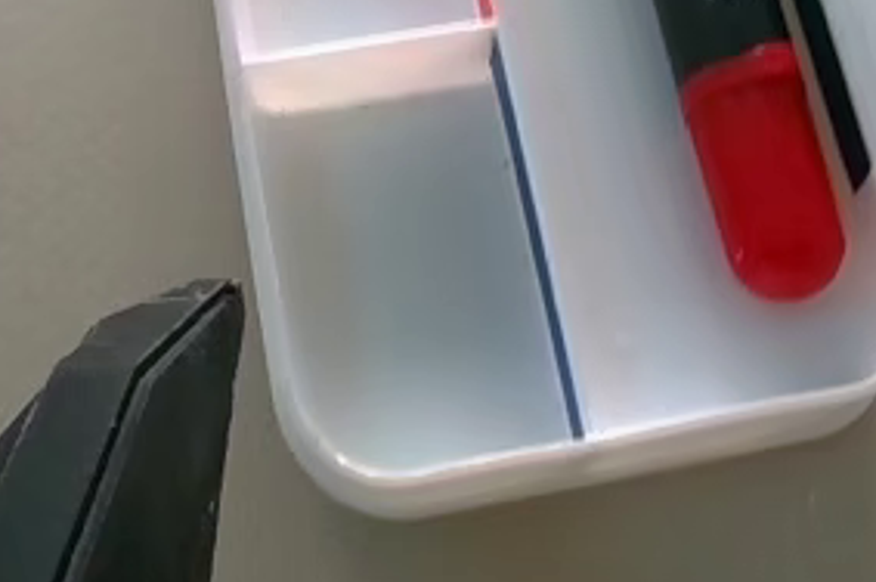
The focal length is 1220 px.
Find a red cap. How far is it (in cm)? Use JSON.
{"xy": [766, 174], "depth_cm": 16.9}
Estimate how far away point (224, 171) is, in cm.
18.2
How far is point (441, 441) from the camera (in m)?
0.164
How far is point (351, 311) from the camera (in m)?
0.172
